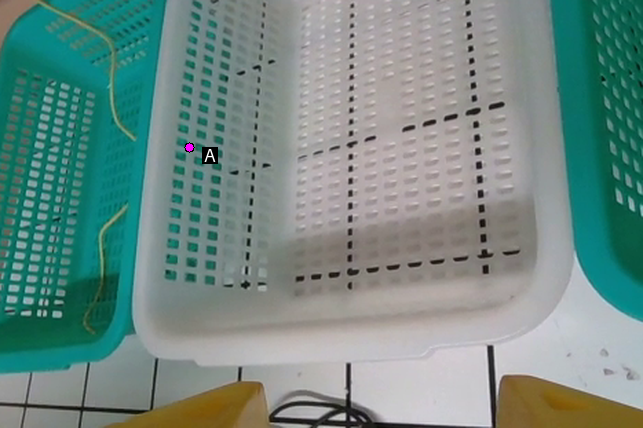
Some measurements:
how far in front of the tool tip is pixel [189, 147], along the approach 29.1cm
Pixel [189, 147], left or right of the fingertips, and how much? Left by 12.8cm
